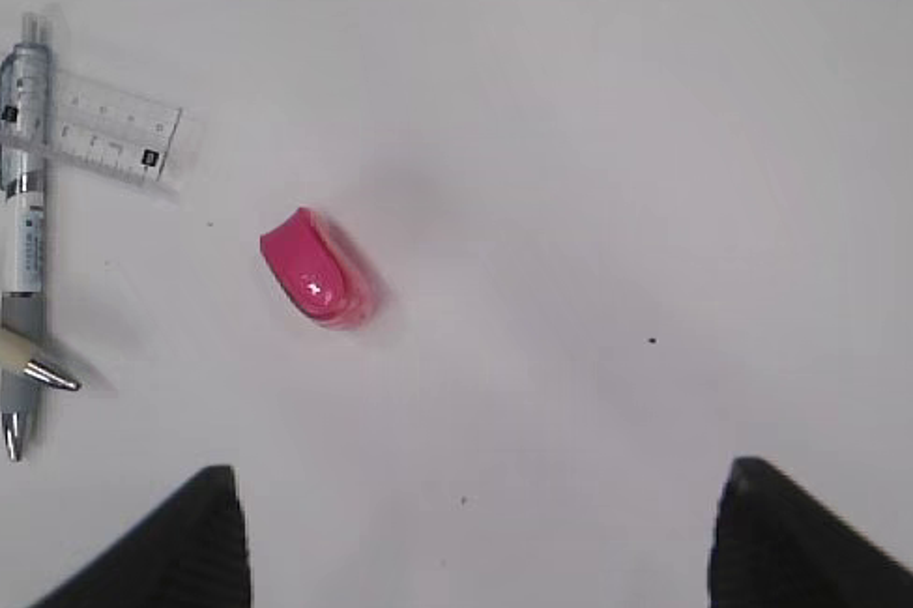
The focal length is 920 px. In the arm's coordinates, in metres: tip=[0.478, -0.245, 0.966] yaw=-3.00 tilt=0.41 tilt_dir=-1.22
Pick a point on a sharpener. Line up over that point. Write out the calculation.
Sharpener: at (317, 270)
Going straight down, the gripper lands at: (512, 356)
Gap right in the picture ≈ -0.056 m
Gap up in the picture ≈ 0.029 m
Picture right, in the arm's axes = (cos(yaw), sin(yaw)) = (cos(-3.00), sin(-3.00)) = (-0.990, -0.141)
Picture up, in the arm's axes = (-sin(yaw), cos(yaw)) = (0.141, -0.990)
Move = gap right × picture right + gap up × picture up = -0.056 × (-0.990, -0.141) + 0.029 × (0.141, -0.990) = (0.060, -0.021) m
New position = tip + move = (0.478, -0.245) + (0.060, -0.021) = (0.538, -0.266) m
Length of the move = √(0.060² + (-0.021)²) = 0.064 m
Lined up before moving (within 0.02 m)? 0.064 ≥ 0.02, so no
